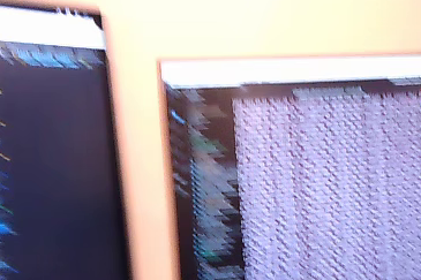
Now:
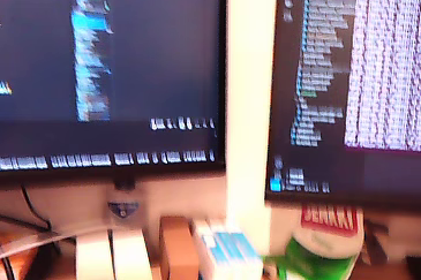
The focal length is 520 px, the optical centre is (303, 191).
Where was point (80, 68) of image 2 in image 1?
out of view
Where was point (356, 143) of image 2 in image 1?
out of view
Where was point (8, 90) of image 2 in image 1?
out of view
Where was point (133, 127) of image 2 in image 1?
out of view
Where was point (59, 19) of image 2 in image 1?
out of view
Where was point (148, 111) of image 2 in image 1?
out of view
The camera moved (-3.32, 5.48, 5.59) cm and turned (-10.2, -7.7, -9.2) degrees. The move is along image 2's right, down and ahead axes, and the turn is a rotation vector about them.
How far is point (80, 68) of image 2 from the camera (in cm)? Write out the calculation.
Match in image 1: out of view, so can't triangulate
Estimated depth: about 49.0 cm
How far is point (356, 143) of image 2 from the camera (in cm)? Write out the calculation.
Match in image 1: out of view, so can't triangulate
Estimated depth: about 52.4 cm
